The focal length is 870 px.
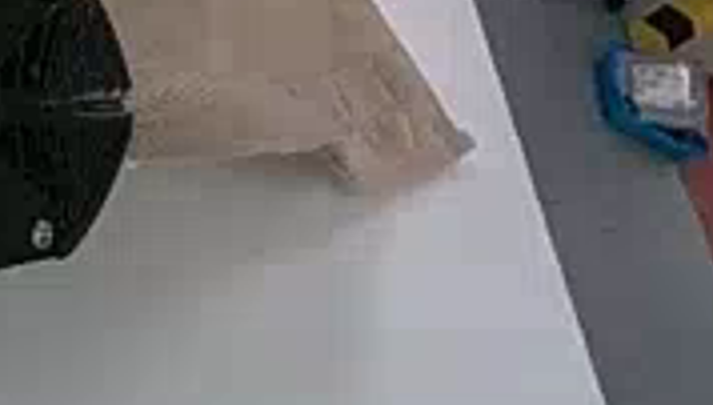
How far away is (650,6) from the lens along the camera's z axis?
217.1 cm

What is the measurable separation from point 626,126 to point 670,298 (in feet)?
1.342

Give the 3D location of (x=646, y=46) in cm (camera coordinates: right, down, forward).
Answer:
(77.7, -41.6, 224.1)

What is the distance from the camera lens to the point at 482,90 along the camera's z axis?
48.8cm

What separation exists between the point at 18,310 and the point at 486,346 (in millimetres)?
208

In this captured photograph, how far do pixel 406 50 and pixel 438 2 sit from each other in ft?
0.170

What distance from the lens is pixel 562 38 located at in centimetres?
206.3

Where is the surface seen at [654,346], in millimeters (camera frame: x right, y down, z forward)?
(613, 293, 1781)

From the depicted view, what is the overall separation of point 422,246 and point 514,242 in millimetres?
64

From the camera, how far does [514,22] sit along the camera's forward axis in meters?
1.980

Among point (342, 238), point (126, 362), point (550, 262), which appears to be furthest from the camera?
point (550, 262)

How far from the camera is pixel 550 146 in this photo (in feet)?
6.100

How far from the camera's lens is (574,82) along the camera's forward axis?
201.0 centimetres

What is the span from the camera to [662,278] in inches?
74.62

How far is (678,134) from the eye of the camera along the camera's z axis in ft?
6.776

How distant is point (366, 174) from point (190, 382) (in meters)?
0.131

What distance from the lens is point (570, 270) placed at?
1735 mm

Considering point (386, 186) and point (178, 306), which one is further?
point (386, 186)

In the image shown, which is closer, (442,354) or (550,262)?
(442,354)

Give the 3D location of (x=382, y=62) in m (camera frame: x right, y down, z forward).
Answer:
(0.013, -0.070, 0.426)

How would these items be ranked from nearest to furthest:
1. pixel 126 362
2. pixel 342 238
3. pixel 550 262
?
pixel 126 362 → pixel 342 238 → pixel 550 262

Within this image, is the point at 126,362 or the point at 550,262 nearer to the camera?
the point at 126,362

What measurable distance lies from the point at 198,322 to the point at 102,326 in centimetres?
3.6
